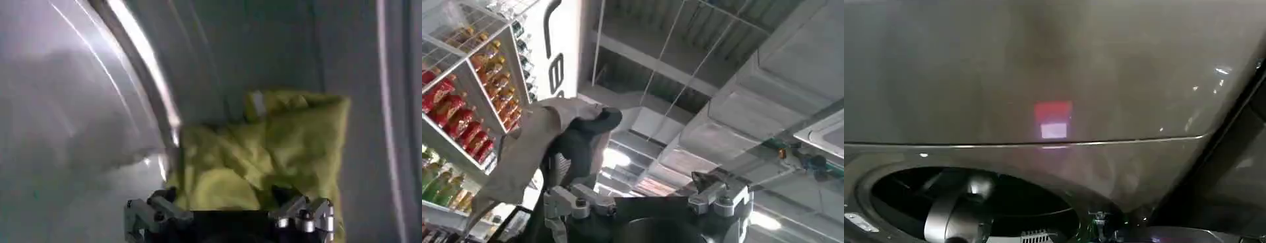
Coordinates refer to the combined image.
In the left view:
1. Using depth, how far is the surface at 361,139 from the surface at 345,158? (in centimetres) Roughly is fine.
3
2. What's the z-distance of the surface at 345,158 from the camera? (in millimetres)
265
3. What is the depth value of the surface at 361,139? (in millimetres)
255
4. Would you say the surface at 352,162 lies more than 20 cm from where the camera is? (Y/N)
Y
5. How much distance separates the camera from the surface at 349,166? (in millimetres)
265
